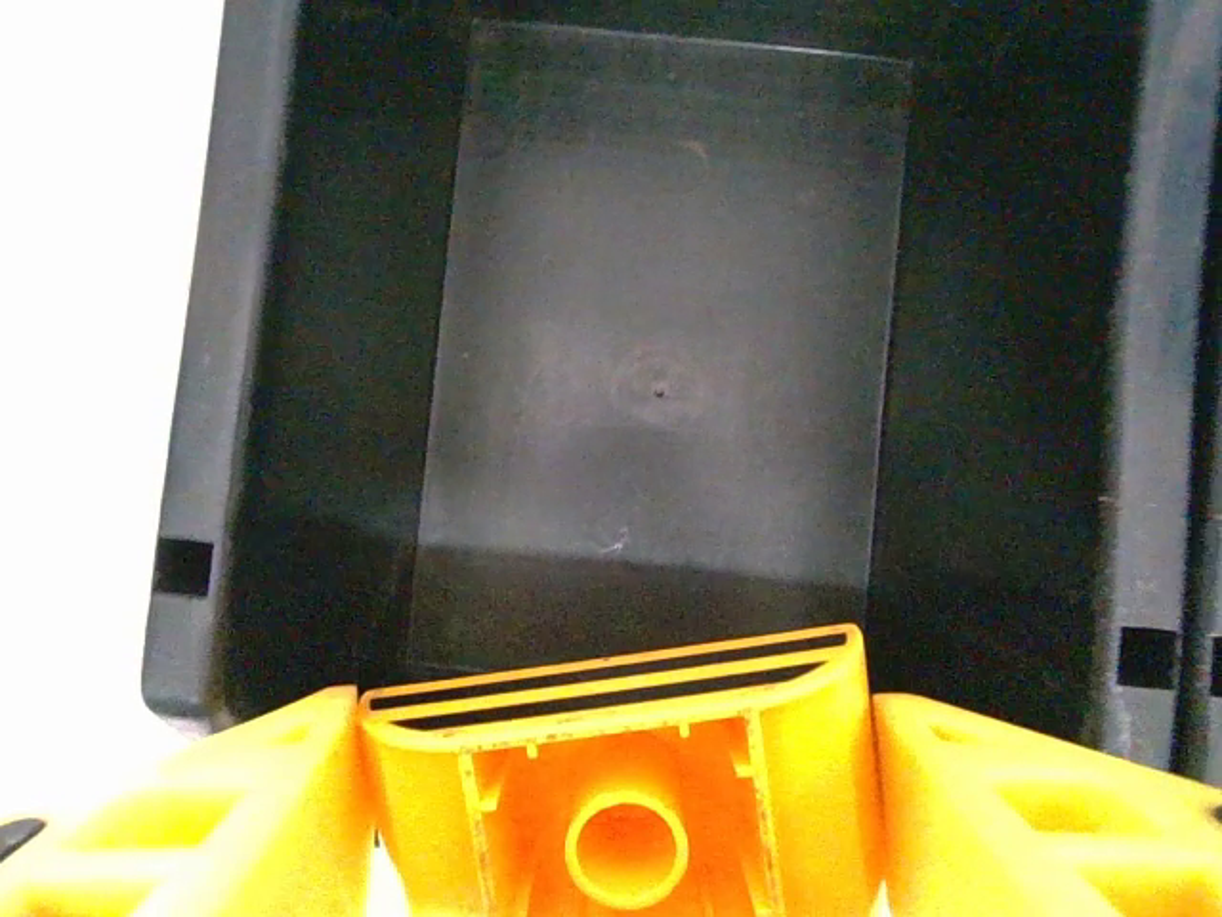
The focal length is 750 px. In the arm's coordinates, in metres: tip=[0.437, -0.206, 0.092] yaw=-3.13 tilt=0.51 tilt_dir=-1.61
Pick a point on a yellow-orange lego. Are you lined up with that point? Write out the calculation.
Yellow-orange lego: at (621, 765)
Where the gripper would land: (624, 737)
Offset right in the picture ≈ 0.000 m
Offset up in the picture ≈ 0.000 m
Picture right, in the arm's axes = (cos(yaw), sin(yaw)) = (cos(-3.13), sin(-3.13)) = (-1.000, -0.012)
Picture up, in the arm's axes = (-sin(yaw), cos(yaw)) = (0.012, -1.000)
Move = offset right * picture right + offset up * picture up = 0.000 * (-1.000, -0.012) + 0.000 * (0.012, -1.000) = (0.000, 0.000) m
Goal = tip + move = (0.437, -0.206) + (0.000, 0.000) = (0.437, -0.206) m
Length of the move = sqrt(0.000^2 + 0.000^2) = 0.000 m
Lined up (within 0.02 m)? 0.000 < 0.02, so yes
